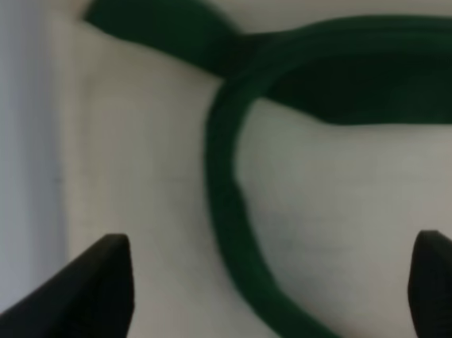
Q: How far must you still advance to be level with the green strap handle near (366,70)?
A: 11.5 cm ahead.
Q: Does the green strap handle near (366,70) lie on the left-hand or right-hand side of the gripper?
A: I'd say right.
